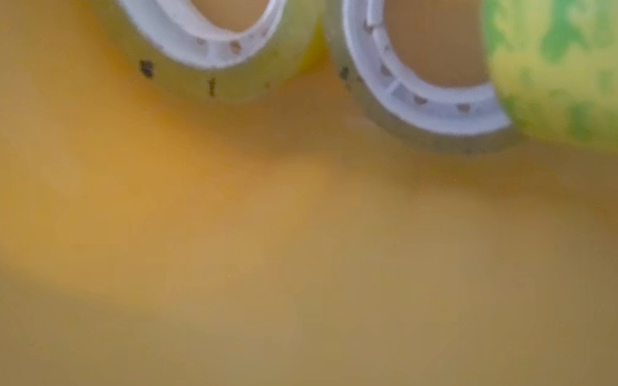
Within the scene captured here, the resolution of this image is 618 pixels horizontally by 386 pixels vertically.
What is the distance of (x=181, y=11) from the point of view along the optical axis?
85 millimetres

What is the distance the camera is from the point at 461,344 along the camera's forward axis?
5.8 centimetres

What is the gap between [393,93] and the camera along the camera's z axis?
7.5cm

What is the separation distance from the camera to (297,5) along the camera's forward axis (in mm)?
72
